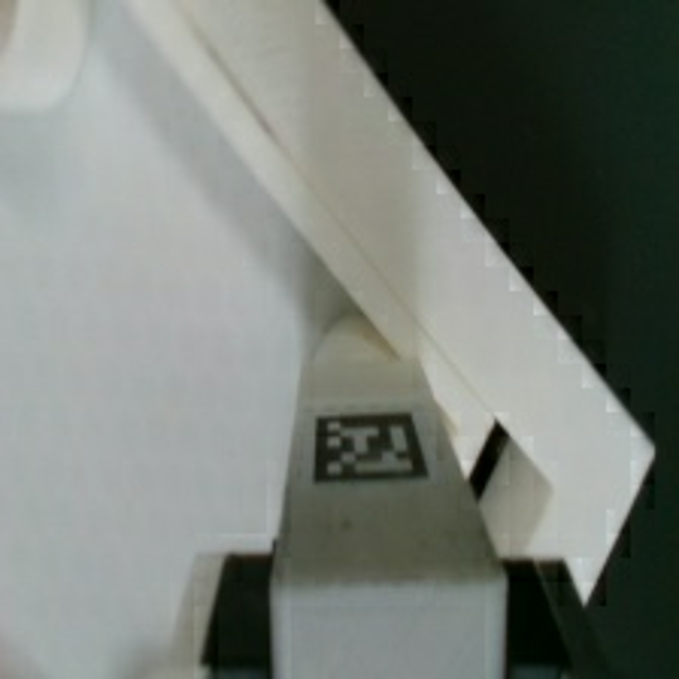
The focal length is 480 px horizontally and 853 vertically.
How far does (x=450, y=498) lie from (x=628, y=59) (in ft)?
0.367

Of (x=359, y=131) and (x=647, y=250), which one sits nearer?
(x=359, y=131)

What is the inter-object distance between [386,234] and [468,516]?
57 millimetres

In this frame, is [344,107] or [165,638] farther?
[165,638]

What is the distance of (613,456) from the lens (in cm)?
12.7

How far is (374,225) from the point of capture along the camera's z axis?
0.118 metres

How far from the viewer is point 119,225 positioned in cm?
14.3

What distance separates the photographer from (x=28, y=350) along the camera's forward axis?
5.85 inches

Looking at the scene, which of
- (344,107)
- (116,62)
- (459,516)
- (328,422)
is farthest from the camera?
(116,62)

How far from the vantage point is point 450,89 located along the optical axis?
140mm

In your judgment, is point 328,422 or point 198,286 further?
point 198,286

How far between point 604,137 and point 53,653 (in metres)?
0.199

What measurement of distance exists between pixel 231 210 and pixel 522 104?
0.087 meters

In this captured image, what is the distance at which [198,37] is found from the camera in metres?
0.112

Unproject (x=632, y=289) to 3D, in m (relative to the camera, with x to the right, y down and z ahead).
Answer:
(0.089, -0.008, 0.149)

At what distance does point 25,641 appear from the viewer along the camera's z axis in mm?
161

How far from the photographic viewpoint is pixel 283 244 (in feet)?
0.468

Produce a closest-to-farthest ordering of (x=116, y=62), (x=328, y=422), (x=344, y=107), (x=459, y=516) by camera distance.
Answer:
(x=459, y=516), (x=328, y=422), (x=344, y=107), (x=116, y=62)

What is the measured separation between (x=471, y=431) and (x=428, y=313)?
0.070ft

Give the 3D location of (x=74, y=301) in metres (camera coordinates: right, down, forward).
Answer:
(-0.082, -0.006, 0.147)

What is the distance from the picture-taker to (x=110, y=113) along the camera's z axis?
13.9 cm

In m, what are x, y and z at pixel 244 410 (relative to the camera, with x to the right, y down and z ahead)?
(-0.031, 0.013, 0.150)

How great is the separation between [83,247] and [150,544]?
5.6 cm
